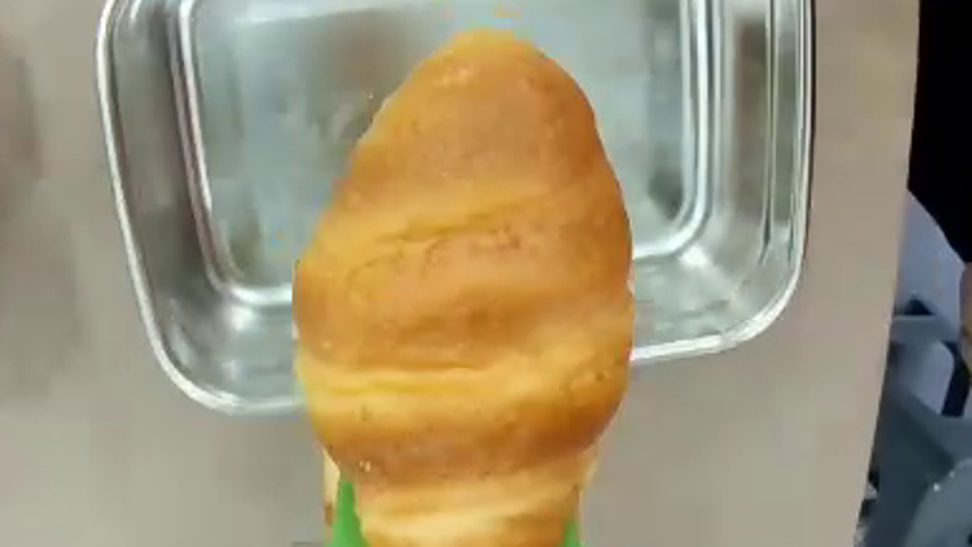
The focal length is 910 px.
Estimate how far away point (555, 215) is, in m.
0.11
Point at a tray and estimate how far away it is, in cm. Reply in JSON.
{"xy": [255, 44], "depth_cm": 26.5}
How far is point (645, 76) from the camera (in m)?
0.28
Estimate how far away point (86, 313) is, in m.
0.29
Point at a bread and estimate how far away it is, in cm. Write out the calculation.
Location: (467, 263)
Edges: (308, 404), (618, 404)
Size in the image = 618 - 308 = 310 px
Real size ≈ 4.0 cm
Depth = focal length · real size / size in the image = 910 · 4.0 / 310 = 11.7 cm
